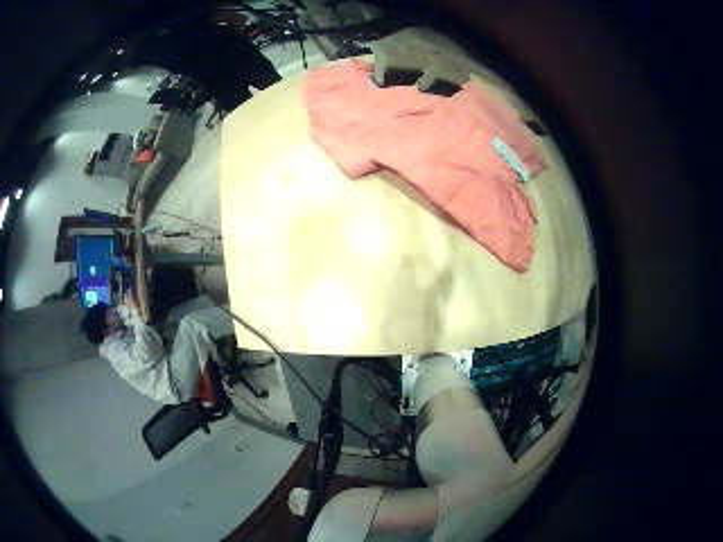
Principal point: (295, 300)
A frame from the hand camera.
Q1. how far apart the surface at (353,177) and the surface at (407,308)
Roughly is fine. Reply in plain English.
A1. About 22 cm apart.

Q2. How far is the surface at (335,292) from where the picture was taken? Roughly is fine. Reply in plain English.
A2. Depth: 28 cm.

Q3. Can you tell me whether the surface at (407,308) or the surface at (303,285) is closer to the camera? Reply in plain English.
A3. the surface at (407,308)

